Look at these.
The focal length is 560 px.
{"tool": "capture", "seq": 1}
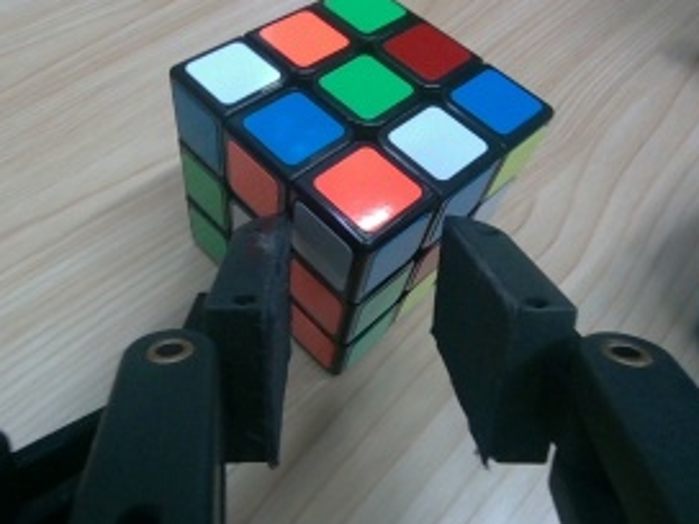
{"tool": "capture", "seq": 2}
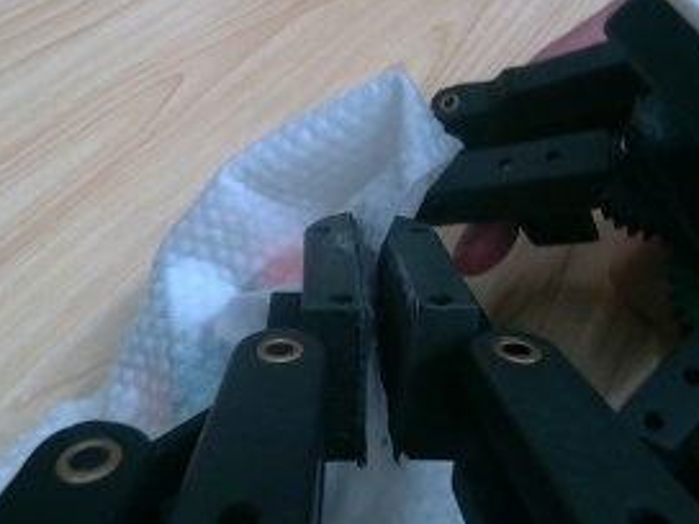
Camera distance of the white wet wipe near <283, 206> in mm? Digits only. 133
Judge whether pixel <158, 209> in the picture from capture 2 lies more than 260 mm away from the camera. no
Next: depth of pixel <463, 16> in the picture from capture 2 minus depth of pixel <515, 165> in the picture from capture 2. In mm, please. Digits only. 132
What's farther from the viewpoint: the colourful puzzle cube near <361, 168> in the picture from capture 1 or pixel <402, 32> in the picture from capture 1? pixel <402, 32> in the picture from capture 1
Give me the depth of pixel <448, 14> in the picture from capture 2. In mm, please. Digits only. 258
